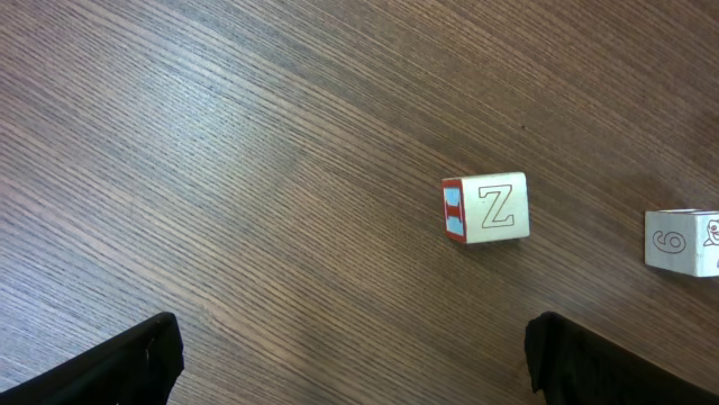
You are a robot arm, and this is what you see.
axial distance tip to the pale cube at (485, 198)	7.7 centimeters
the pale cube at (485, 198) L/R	right
